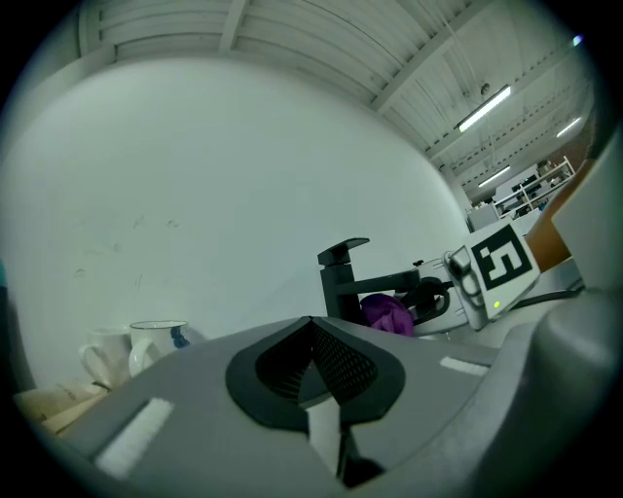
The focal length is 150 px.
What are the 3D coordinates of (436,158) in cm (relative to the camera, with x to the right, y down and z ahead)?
(331.0, -237.6, 285.6)

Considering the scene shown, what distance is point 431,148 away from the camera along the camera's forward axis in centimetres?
281.2

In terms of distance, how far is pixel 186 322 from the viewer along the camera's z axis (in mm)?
167

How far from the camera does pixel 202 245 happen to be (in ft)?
0.704

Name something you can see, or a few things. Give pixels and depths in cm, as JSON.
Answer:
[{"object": "cloth", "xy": [386, 314], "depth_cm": 17.0}, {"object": "faucet", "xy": [341, 276], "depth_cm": 22.5}]

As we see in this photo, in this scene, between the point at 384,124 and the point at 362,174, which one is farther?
the point at 384,124

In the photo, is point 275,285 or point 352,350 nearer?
point 352,350

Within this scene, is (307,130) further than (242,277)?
Yes

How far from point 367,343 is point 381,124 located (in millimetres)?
1859

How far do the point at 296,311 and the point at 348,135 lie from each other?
807 mm

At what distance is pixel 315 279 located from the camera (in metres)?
0.289

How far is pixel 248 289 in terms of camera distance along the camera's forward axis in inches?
8.97

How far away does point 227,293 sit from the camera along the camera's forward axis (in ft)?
0.690

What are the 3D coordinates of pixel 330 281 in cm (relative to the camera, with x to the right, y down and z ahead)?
(2.9, 5.5, 22.9)

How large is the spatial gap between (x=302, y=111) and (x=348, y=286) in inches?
29.74

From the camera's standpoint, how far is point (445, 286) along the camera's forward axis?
0.489 ft

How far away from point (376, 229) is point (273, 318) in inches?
15.24

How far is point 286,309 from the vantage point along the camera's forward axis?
244mm
